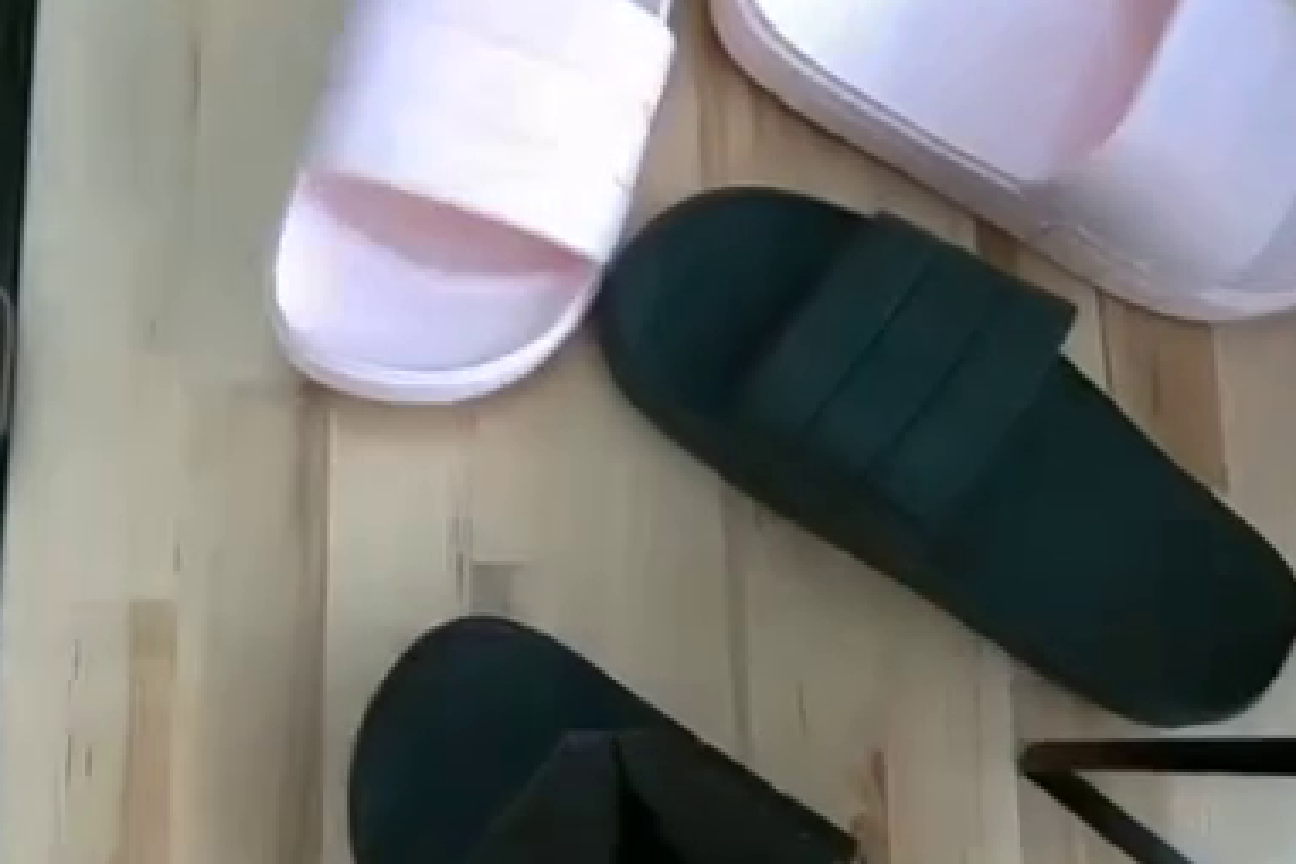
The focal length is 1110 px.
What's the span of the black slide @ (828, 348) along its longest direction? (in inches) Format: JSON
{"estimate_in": 9.4}

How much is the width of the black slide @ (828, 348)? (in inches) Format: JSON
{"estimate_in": 3.6}

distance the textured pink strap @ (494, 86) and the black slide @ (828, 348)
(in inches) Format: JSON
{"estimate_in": 4.7}

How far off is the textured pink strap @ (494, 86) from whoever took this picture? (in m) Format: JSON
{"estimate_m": 0.303}

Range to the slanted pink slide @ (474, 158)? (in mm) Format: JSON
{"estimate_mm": 305}

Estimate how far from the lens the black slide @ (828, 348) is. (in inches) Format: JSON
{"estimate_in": 12.6}

